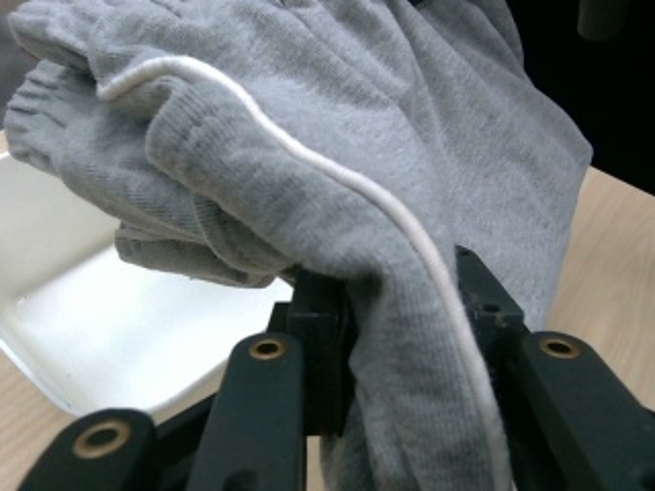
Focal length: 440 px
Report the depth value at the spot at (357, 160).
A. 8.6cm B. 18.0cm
A. 8.6cm
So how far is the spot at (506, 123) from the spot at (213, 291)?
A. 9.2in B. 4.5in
A. 9.2in
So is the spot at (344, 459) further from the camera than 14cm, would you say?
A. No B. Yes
A. No
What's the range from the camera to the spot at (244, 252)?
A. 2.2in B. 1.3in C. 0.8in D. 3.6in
D. 3.6in
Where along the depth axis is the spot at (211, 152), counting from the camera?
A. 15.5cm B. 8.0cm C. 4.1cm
B. 8.0cm
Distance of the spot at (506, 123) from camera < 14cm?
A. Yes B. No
B. No
